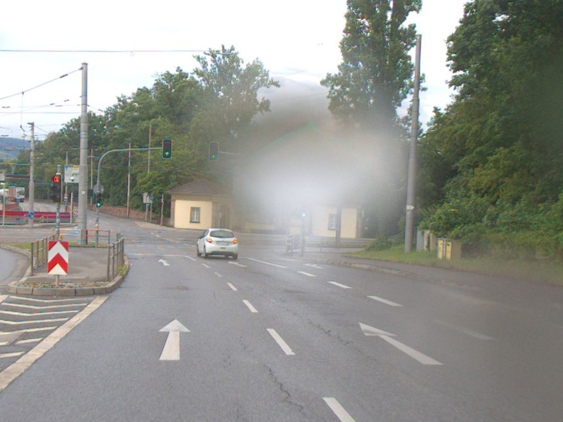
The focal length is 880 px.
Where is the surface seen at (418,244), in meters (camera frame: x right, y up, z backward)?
(7.34, -1.72, -48.34)

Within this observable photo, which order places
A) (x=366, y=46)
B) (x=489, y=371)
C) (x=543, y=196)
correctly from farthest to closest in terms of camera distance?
(x=366, y=46), (x=543, y=196), (x=489, y=371)

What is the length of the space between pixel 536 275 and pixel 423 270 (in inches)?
262

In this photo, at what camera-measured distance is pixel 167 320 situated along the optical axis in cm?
1539

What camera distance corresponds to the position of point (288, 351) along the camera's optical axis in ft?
38.1

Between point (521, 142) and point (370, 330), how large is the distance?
1329 inches

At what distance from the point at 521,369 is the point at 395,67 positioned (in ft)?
153

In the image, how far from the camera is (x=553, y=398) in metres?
8.75

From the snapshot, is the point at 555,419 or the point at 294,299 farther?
the point at 294,299

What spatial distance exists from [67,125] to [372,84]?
1912 cm

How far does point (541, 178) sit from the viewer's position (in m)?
38.6

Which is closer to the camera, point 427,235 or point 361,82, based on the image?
point 427,235

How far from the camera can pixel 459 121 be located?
58.6 meters

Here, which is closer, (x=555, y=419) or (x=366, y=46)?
(x=555, y=419)

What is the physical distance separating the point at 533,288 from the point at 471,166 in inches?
1385

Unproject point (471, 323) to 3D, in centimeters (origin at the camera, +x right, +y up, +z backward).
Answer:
(336, -191, -1600)

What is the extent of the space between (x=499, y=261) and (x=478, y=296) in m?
10.6

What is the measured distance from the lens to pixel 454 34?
32.6m

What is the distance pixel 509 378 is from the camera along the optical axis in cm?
991

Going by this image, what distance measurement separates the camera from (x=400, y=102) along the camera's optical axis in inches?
2290

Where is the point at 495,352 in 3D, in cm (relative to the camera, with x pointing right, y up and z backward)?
(287, -181, -1211)

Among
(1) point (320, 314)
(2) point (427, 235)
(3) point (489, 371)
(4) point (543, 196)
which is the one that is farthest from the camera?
(2) point (427, 235)

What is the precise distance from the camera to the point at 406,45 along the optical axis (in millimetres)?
57154
